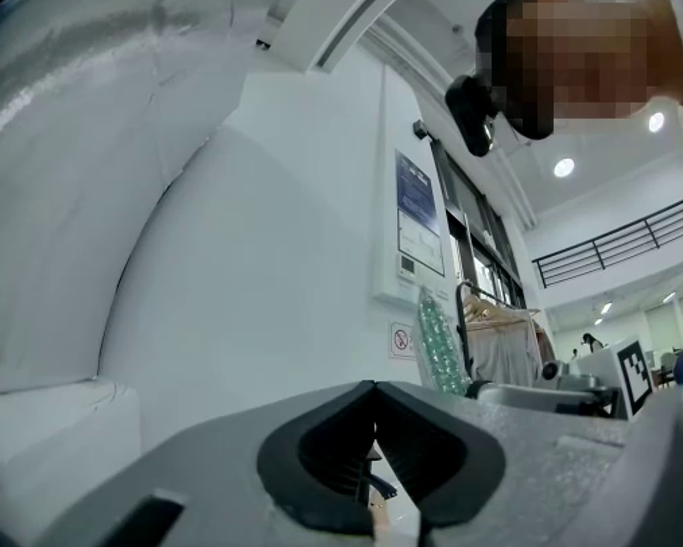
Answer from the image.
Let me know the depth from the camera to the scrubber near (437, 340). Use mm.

96 millimeters

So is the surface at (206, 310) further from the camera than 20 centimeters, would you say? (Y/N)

Y

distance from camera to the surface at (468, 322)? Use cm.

93.8 centimeters

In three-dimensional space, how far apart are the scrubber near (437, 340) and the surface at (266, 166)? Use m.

0.611 meters

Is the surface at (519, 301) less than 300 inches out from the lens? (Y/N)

Y

